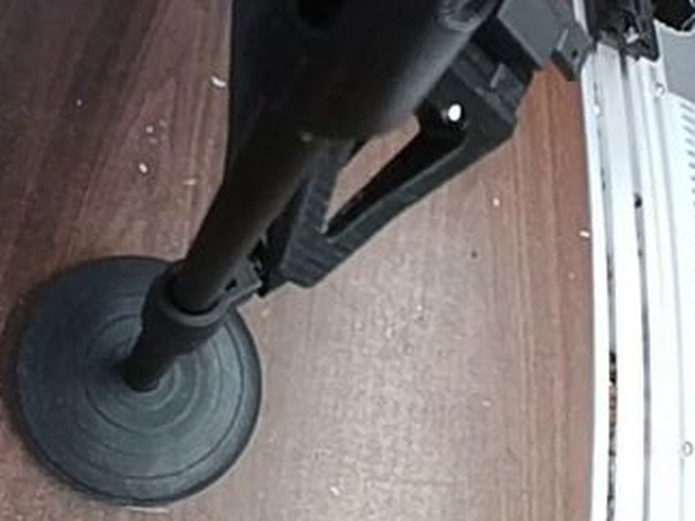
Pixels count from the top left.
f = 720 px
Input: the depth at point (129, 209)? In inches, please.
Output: Approximately 13.3 inches
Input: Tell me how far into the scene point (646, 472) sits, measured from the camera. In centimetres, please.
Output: Approximately 40.4 centimetres
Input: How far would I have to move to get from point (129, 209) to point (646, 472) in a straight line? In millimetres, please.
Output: Approximately 333 millimetres
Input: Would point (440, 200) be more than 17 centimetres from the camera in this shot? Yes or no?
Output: Yes
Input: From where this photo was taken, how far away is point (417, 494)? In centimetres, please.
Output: Approximately 34.8 centimetres
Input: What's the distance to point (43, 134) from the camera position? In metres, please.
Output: Approximately 0.331 metres
